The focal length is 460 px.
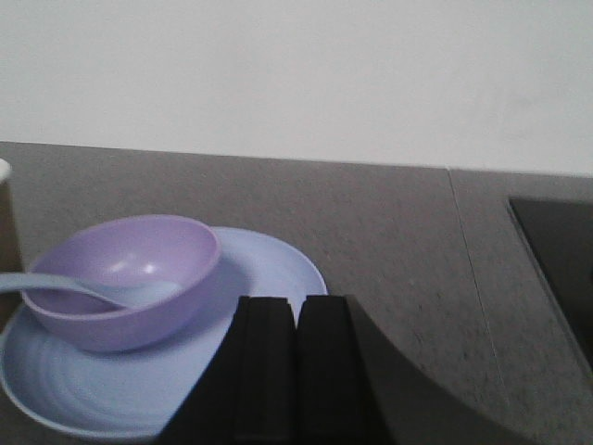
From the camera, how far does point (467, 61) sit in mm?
586

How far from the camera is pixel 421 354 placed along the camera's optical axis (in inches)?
12.77

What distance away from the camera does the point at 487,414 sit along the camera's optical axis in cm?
27.9

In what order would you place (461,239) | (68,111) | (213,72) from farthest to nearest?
(68,111), (213,72), (461,239)

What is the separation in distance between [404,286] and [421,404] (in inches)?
13.15

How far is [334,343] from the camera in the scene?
93 mm

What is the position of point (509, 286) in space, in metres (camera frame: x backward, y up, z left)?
(-0.398, -0.066, -0.180)

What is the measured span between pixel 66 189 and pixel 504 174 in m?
0.58

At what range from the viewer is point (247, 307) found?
10.6 cm

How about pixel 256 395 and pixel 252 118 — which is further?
pixel 252 118

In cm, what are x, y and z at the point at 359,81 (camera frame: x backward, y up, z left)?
(-62.0, 17.2, -8.2)

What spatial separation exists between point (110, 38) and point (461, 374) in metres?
0.63

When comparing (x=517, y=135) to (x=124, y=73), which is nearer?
(x=517, y=135)

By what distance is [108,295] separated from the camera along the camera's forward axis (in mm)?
341

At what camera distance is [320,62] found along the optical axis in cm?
62.1

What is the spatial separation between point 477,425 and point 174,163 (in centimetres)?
65.0

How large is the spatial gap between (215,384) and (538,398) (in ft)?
0.93

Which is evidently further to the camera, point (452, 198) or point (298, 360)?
point (452, 198)

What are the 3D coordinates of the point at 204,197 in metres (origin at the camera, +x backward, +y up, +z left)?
(-0.567, 0.015, 0.117)

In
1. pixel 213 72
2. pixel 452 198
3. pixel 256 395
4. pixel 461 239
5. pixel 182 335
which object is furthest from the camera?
pixel 213 72

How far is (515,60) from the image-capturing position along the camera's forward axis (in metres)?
0.57

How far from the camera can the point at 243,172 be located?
63.7 centimetres

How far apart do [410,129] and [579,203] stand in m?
0.22
